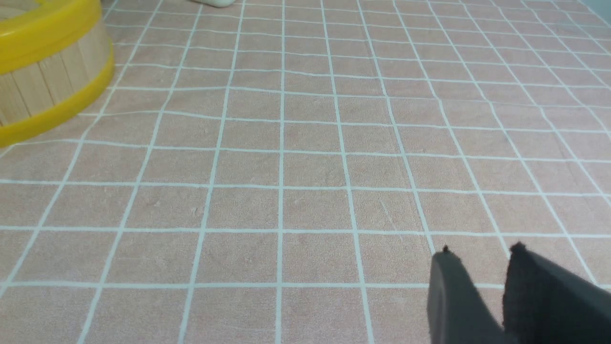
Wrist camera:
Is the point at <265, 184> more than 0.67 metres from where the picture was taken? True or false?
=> false
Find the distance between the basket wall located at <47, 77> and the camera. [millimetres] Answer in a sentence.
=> The basket wall located at <47, 77> is at a depth of 310 millimetres.
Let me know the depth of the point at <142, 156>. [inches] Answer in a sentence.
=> The camera sees the point at <142, 156> at a depth of 12.4 inches.
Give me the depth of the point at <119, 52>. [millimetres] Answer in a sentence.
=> The range from the camera to the point at <119, 52> is 424 millimetres.
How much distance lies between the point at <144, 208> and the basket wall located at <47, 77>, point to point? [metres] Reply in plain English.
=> Straight-line distance, the point at <144, 208> to the basket wall located at <47, 77>: 0.126 metres.
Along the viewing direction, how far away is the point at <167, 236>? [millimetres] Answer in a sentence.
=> The range from the camera to the point at <167, 236> is 263 millimetres.
